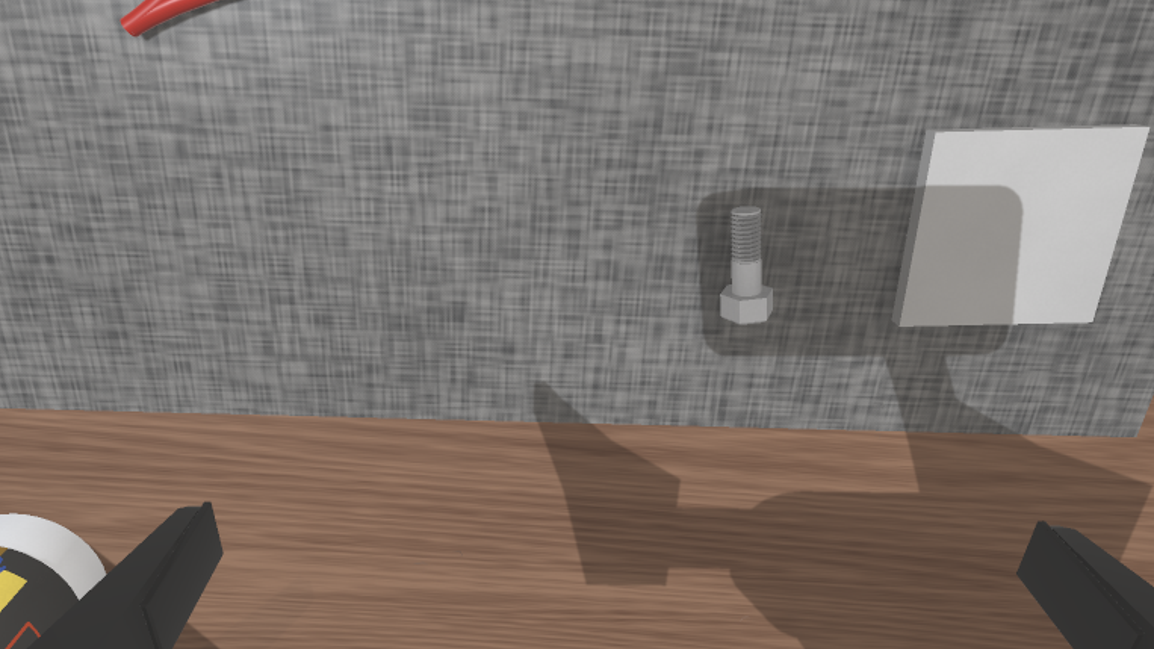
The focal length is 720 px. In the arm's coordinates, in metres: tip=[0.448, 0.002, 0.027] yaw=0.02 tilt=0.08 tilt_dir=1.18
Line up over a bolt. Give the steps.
Bolt: at (746, 271)
Going straight down, the gripper lands at: (563, 258)
Gap right in the image ≈ 0.048 m
Gap up in the image ≈ -0.001 m
Image right, in the arm's axes = (cos(yaw), sin(yaw)) = (cos(0.02), sin(0.02)) = (1.000, 0.020)
Image up, in the arm's axes = (-sin(yaw), cos(yaw)) = (-0.020, 1.000)
Move = gap right * image right + gap up * image up = 0.048 * (1.000, 0.020) + (-0.001) * (-0.020, 1.000) = (0.048, 0.000) m
Target = tip + move = (0.448, 0.002) + (0.048, 0.000) = (0.496, 0.002) m
Length of the move = sqrt(0.048^2 + 0.000^2) = 0.048 m
Already lined up (within 0.02 m)? 0.048 >= 0.02, so no
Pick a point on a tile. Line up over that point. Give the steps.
Tile: at (1015, 224)
Going straight down, the gripper lands at: (563, 258)
Gap right in the image ≈ 0.120 m
Gap up in the image ≈ 0.012 m
Image right, in the arm's axes = (cos(yaw), sin(yaw)) = (cos(0.02), sin(0.02)) = (1.000, 0.020)
Image up, in the arm's axes = (-sin(yaw), cos(yaw)) = (-0.020, 1.000)
Move = gap right * image right + gap up * image up = 0.120 * (1.000, 0.020) + 0.012 * (-0.020, 1.000) = (0.120, 0.014) m
Target = tip + move = (0.448, 0.002) + (0.120, 0.014) = (0.568, 0.016) m
Length of the move = sqrt(0.120^2 + 0.014^2) = 0.121 m
Already lined up (within 0.02 m)? 0.121 >= 0.02, so no
